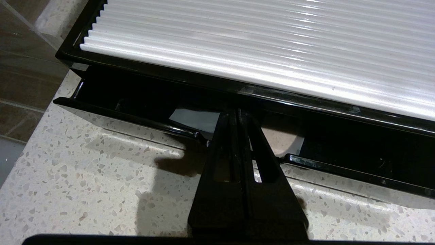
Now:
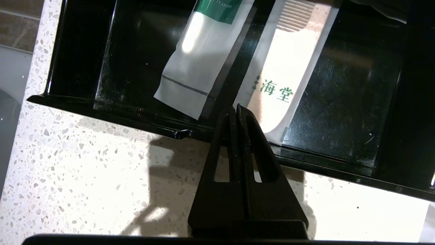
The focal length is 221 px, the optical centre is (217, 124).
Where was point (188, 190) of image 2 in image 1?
out of view
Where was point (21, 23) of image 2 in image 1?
[22, 114]
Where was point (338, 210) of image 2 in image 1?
out of view
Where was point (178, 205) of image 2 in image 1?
out of view
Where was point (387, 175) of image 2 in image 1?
out of view
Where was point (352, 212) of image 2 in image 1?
out of view
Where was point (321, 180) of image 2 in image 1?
out of view
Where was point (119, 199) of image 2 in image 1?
out of view
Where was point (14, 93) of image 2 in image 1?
out of view
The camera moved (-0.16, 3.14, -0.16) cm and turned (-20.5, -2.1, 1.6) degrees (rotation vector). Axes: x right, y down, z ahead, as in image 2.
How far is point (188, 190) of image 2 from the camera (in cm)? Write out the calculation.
Match in image 1: out of view, so can't triangulate
Estimated depth ≈ 16.6 cm
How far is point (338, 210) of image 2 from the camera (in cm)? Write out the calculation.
Match in image 1: out of view, so can't triangulate
Estimated depth ≈ 15.7 cm
